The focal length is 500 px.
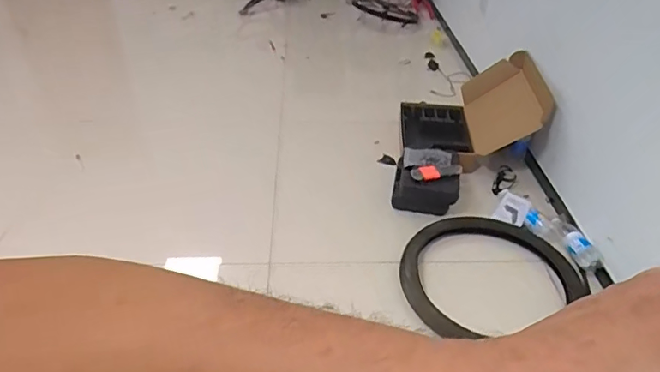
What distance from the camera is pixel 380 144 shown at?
1911 mm

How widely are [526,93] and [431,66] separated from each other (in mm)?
634

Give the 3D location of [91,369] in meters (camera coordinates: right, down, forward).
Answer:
(-0.090, 0.069, 0.188)

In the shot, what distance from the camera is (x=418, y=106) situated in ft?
6.355

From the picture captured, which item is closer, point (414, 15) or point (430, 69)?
point (430, 69)

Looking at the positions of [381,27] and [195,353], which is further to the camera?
[381,27]

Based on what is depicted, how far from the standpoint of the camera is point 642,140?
7.963ft

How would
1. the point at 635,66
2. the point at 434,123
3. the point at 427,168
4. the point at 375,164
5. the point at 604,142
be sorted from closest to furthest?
the point at 427,168
the point at 375,164
the point at 434,123
the point at 635,66
the point at 604,142

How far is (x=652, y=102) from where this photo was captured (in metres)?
2.259

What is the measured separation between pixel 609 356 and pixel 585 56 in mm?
2397

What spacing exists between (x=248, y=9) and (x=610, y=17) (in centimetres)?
176.2

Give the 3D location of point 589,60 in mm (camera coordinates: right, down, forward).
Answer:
(1150, -557, 2211)

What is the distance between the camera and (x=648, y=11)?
77.48 inches

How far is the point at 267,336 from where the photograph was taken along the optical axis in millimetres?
185

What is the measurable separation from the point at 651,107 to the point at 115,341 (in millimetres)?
2627

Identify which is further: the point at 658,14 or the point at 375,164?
the point at 658,14

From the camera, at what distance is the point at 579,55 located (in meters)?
2.215

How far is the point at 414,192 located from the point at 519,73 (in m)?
0.658

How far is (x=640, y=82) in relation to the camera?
7.285 feet

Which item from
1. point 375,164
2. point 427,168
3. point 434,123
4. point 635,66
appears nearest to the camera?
point 427,168

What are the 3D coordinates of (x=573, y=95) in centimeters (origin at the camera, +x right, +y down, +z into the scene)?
(118.8, -44.2, 243.7)

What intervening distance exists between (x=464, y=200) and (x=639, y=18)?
1.133 m

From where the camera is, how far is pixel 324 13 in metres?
2.650
